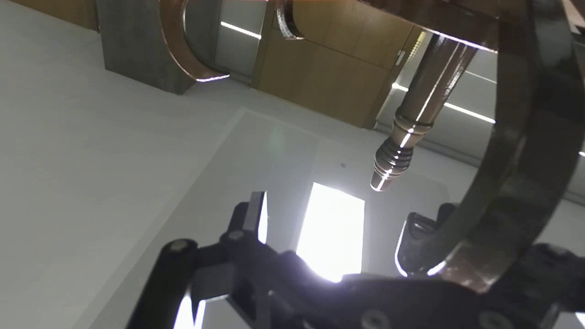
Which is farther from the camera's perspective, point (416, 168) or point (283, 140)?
point (416, 168)

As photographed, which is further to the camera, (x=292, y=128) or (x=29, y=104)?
(x=29, y=104)

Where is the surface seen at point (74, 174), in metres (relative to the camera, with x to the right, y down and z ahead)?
(-1.026, 0.051, 1.503)

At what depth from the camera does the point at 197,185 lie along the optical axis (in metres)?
1.073

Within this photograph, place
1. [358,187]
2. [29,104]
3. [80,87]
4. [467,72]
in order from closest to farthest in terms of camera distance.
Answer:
[358,187] < [29,104] < [80,87] < [467,72]

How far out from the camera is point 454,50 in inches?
11.48

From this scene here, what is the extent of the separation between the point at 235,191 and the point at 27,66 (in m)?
1.919

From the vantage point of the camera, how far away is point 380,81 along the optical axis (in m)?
2.328

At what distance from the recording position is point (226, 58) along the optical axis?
101.68 inches

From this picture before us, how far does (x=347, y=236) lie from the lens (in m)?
1.071

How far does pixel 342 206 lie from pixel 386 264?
25.7cm

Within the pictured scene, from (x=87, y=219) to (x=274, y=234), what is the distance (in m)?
0.894

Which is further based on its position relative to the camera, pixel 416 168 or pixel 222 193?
pixel 416 168

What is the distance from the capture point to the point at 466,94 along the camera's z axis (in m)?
2.330

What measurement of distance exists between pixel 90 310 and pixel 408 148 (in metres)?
0.762

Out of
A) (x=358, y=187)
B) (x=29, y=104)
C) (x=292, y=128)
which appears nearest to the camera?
(x=358, y=187)

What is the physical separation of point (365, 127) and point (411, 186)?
4.132ft

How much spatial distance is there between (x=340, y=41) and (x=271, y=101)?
70.0 centimetres

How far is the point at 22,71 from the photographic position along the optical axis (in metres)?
1.985

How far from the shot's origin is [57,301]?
3.579 ft

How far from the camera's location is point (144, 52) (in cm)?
212.1

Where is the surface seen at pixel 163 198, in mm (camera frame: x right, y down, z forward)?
(-608, 167, 1534)

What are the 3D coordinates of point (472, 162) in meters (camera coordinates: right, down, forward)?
(1.526, -0.010, 2.586)
